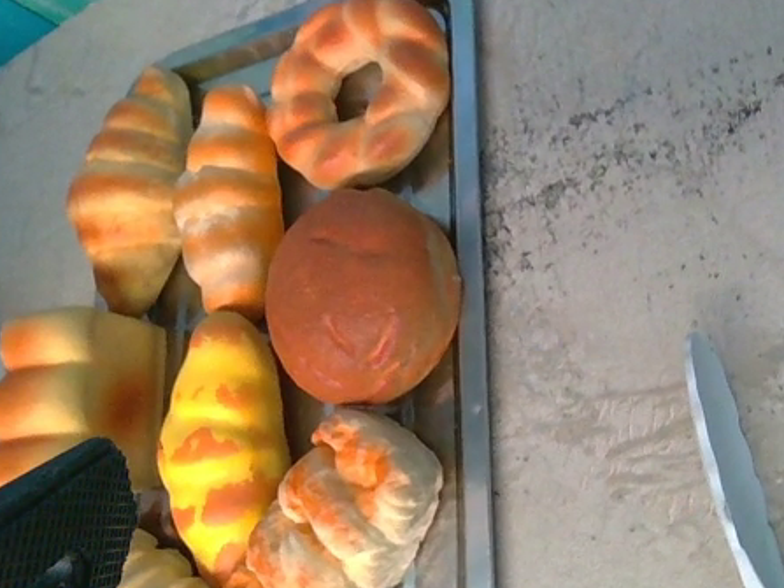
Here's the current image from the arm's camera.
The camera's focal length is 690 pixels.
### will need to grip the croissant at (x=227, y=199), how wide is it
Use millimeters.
55

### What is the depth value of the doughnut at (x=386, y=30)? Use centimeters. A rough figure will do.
33

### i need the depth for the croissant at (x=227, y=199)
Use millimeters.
345

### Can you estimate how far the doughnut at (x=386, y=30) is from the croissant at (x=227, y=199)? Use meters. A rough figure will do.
0.12

